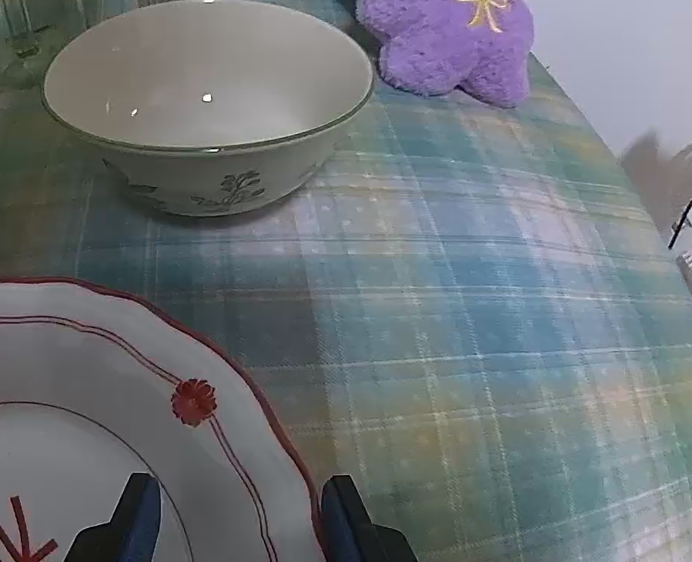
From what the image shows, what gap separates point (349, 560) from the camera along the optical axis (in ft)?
0.27

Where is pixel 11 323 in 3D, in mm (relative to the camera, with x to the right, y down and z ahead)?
(-96, 9, 113)

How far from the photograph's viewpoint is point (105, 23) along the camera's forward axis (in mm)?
170

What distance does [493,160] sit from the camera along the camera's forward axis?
0.909ft

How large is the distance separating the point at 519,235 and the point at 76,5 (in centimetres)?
29.0

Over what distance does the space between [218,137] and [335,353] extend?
109 millimetres

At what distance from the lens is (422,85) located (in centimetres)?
29.4

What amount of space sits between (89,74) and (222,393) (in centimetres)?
14.5

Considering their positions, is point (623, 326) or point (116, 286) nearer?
point (116, 286)

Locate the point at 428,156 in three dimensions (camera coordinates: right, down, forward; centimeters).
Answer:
(4.8, -7.1, 26.2)

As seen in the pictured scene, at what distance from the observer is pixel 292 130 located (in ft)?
0.69

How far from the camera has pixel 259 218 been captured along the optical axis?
0.21 meters

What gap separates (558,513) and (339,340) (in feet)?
0.37

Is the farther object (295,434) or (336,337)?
(336,337)

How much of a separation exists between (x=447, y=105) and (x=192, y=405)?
10.51 inches

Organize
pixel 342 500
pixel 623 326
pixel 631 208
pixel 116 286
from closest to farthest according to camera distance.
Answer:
pixel 342 500
pixel 116 286
pixel 623 326
pixel 631 208

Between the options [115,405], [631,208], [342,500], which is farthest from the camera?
[631,208]

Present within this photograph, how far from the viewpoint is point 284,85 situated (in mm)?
205

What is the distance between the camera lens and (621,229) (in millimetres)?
279

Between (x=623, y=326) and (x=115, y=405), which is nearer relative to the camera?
(x=115, y=405)

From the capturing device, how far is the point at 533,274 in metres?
0.23

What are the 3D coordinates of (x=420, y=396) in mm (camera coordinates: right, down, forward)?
(29, 42, 175)

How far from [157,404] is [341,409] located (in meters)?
0.07
